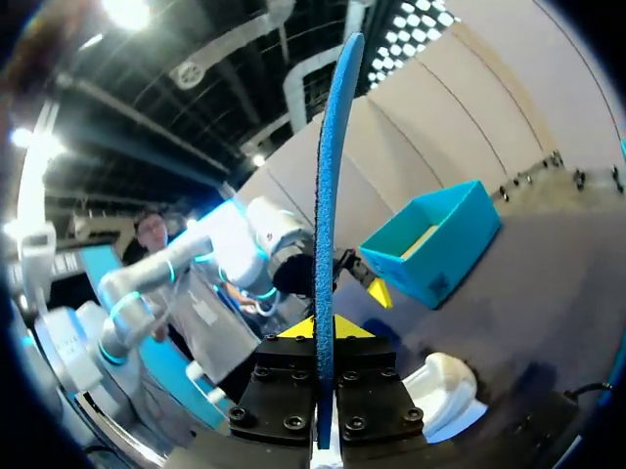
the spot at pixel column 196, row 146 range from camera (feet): 13
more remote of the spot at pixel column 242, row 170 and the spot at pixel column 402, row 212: spot at pixel column 242, row 170
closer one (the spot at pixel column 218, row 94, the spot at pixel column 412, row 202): spot at pixel column 412, row 202
